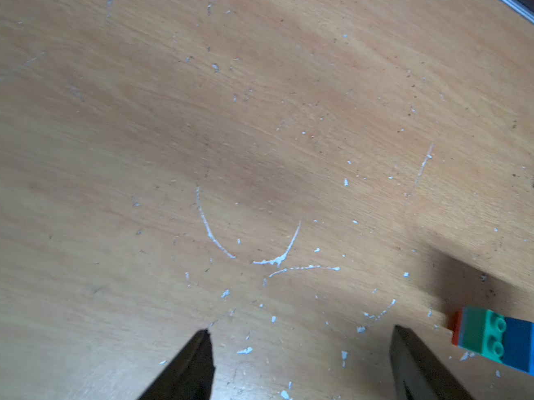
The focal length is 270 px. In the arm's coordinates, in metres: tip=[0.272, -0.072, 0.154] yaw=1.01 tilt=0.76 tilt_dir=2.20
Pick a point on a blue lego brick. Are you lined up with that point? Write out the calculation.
Blue lego brick: pixel (528, 352)
Spot straight below the gripper: (238, 289)
Gap right in the picture: about 0.207 m
Gap up in the picture: about -0.041 m
Picture right, in the arm's axes = (cos(yaw), sin(yaw)) = (cos(1.01), sin(1.01)) = (0.532, 0.847)
Picture up, in the arm's axes = (-sin(yaw), cos(yaw)) = (-0.847, 0.532)
Move = gap right * picture right + gap up * picture up = 0.207 * (0.532, 0.847) + (-0.041) * (-0.847, 0.532) = (0.145, 0.154) m
Goal = tip + move = (0.272, -0.072) + (0.145, 0.154) = (0.417, 0.082) m
Distance to move = sqrt(0.145^2 + 0.154^2) = 0.212 m
Lined up (within 0.02 m)? 0.212 >= 0.02, so no
